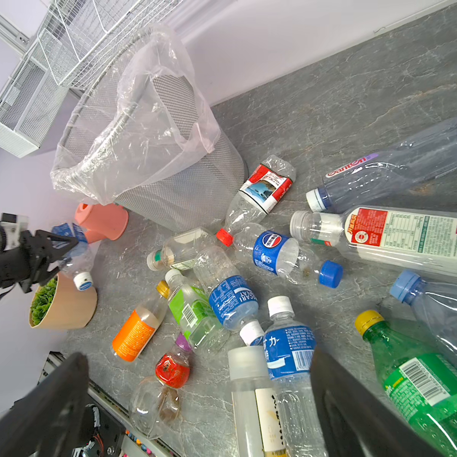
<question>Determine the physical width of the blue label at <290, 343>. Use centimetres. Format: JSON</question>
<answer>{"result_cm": 5.9}</answer>
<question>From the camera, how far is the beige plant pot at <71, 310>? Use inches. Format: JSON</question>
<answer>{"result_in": 25.4}</answer>
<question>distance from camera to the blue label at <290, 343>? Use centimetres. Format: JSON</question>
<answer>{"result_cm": 30.0}</answer>
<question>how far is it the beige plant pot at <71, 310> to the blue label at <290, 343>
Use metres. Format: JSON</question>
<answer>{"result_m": 0.553}</answer>
